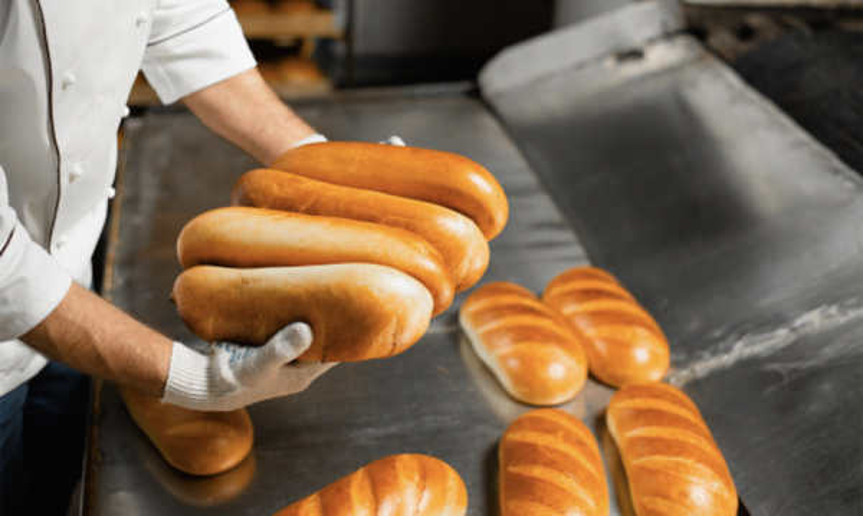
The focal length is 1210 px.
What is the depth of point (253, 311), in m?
1.141
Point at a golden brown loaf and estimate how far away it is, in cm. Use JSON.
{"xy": [309, 245], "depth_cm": 113.3}
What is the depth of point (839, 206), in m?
1.558
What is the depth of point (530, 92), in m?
2.019
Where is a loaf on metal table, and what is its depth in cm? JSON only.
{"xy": [525, 344], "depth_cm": 142.8}
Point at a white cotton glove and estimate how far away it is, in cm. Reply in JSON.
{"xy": [240, 371], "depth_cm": 116.4}
